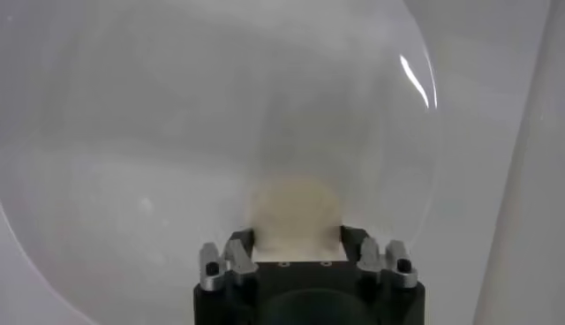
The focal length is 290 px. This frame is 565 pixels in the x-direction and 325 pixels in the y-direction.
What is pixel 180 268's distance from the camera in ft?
0.714

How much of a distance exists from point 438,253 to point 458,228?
0.110 ft

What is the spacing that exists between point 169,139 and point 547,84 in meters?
0.376

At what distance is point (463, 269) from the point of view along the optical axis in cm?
29.9

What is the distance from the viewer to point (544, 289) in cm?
33.4

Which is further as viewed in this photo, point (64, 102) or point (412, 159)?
point (412, 159)

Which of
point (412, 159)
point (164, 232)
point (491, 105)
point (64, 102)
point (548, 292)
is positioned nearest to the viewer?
point (64, 102)

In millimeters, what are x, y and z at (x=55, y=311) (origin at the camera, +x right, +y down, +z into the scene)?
(-159, 99, 200)

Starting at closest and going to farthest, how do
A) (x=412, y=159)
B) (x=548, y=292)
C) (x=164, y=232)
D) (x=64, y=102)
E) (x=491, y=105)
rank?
1. (x=64, y=102)
2. (x=164, y=232)
3. (x=412, y=159)
4. (x=491, y=105)
5. (x=548, y=292)

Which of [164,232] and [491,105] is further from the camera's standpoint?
[491,105]

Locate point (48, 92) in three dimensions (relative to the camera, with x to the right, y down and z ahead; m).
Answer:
(-0.146, -0.047, 0.177)

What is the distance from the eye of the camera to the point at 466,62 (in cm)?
27.1

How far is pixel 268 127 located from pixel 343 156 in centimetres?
6.8

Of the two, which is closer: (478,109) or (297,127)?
(297,127)

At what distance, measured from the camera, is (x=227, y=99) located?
0.213m

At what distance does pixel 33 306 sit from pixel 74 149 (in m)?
0.112

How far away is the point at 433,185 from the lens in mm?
267

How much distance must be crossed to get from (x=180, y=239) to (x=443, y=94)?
261 mm

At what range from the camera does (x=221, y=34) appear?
205mm

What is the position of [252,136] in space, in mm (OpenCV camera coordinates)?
(-24, -24, 221)

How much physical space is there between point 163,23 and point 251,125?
0.089 metres

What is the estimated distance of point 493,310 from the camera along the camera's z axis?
316 millimetres

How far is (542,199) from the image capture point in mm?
318
